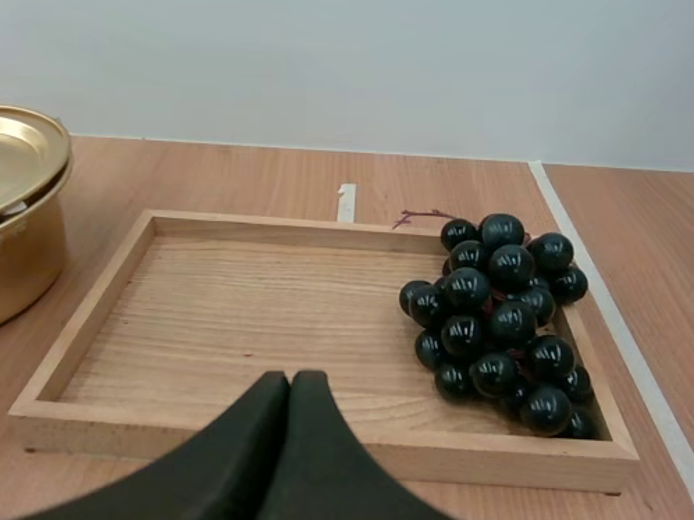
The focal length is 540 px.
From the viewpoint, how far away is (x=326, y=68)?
440 millimetres

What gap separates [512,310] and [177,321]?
174 mm

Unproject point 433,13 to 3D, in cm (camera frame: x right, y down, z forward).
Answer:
(6.7, -19.1, 41.0)

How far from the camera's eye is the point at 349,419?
0.249 m

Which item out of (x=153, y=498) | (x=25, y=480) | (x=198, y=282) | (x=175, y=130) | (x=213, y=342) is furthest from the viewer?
(x=175, y=130)

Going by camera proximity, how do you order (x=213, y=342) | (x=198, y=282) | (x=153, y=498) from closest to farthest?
(x=153, y=498) < (x=213, y=342) < (x=198, y=282)

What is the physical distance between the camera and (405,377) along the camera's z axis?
0.885 ft

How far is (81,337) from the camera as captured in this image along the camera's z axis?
26.7 centimetres

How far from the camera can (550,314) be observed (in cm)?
25.4

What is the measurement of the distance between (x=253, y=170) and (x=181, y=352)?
211 mm

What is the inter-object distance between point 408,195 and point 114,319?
0.235 meters

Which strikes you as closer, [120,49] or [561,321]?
[561,321]

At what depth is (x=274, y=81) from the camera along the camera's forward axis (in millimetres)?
449

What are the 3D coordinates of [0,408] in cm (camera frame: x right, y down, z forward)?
(-16.4, 7.0, 25.6)

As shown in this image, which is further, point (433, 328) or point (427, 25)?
point (427, 25)

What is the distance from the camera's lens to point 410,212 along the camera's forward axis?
40.7 centimetres

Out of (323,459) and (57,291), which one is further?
(57,291)

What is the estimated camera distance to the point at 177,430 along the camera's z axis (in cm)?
22.6

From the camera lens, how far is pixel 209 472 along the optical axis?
70 millimetres

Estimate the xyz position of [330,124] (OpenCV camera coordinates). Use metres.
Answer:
(-0.014, -0.119, 0.469)

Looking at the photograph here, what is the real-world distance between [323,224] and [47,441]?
0.623 feet

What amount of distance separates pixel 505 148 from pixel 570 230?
0.370ft

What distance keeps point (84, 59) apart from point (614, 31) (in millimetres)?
428
